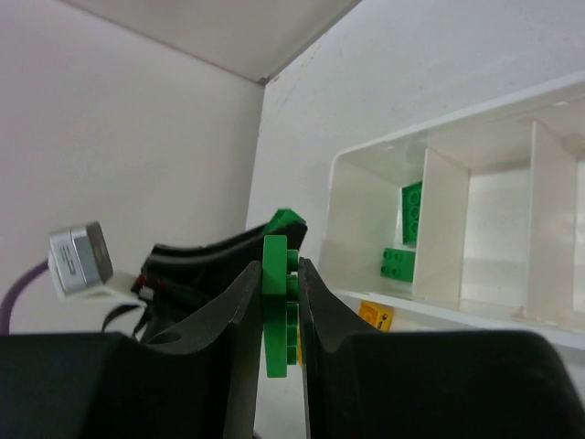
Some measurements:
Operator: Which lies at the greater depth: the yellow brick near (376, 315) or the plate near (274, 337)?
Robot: yellow brick
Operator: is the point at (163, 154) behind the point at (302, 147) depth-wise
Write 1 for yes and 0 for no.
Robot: 1
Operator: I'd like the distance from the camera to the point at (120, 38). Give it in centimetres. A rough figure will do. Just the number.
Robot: 75
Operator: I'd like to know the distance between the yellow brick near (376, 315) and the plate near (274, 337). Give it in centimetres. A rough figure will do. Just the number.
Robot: 27
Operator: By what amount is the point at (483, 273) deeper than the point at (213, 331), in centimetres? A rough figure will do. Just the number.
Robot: 23
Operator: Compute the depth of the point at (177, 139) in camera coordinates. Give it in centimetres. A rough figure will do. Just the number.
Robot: 80
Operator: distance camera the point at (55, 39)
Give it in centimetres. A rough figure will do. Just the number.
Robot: 68
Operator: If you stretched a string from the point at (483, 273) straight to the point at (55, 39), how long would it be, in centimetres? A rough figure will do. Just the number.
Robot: 83
